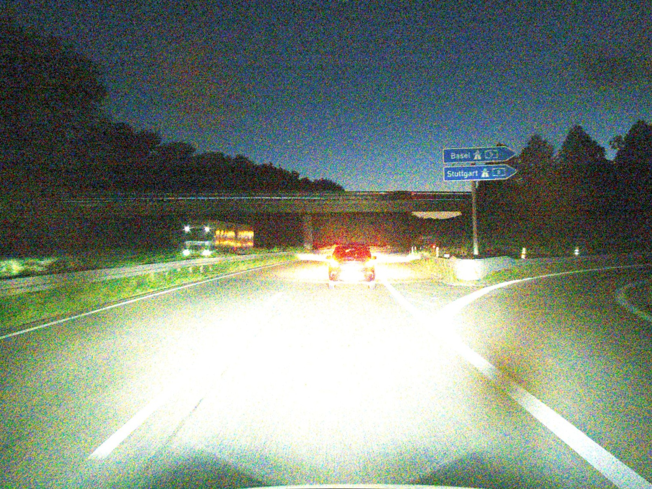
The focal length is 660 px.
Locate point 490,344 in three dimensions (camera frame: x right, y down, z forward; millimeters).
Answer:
(2544, 1473, 10170)

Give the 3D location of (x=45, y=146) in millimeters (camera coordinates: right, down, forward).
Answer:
(-17049, -5680, 40213)

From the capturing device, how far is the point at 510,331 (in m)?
11.8

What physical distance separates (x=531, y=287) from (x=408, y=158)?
1118cm

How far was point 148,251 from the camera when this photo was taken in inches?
931

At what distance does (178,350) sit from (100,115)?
4796 cm

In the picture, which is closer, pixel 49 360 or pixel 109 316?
pixel 49 360

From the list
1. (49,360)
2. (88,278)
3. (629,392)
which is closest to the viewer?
(629,392)

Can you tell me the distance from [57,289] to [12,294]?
6.59 feet

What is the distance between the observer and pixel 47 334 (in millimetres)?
10725

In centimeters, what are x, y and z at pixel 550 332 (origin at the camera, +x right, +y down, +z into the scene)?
(406, 151, 1184)

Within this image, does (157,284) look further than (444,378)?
Yes

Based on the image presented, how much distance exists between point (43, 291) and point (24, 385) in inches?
345

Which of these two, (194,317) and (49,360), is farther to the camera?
(194,317)

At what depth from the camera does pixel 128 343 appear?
9.82 meters

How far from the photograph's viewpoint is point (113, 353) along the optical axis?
351 inches

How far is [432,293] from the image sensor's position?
2061 cm

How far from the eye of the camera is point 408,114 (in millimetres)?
33489

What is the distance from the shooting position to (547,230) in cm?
4936

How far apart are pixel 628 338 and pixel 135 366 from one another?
8.11m

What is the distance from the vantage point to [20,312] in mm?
13146

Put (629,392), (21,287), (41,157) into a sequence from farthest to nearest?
(41,157), (21,287), (629,392)

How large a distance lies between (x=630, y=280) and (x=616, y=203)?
27.4 m
